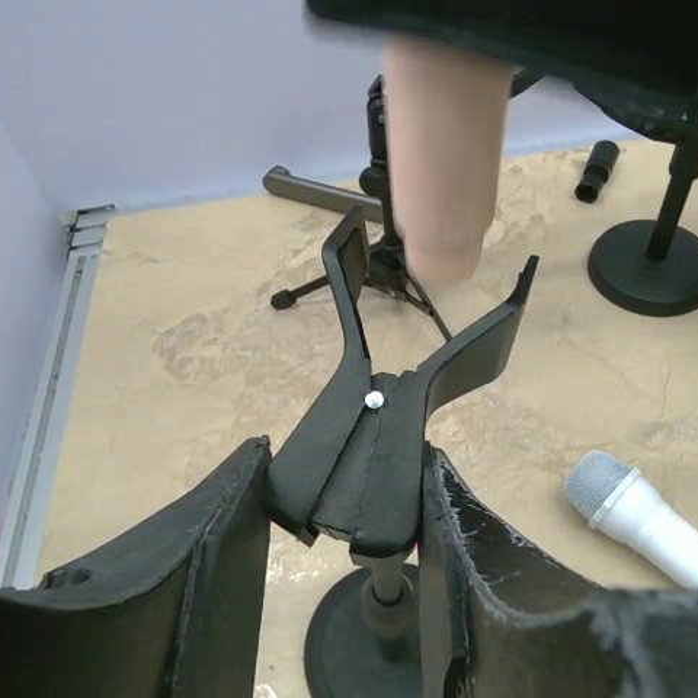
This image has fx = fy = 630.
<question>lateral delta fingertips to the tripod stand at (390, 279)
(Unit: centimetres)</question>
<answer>1.7 to the right</answer>
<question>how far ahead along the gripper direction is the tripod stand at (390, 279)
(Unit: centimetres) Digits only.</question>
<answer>32.8</answer>
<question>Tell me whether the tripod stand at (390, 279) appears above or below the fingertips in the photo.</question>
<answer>above</answer>
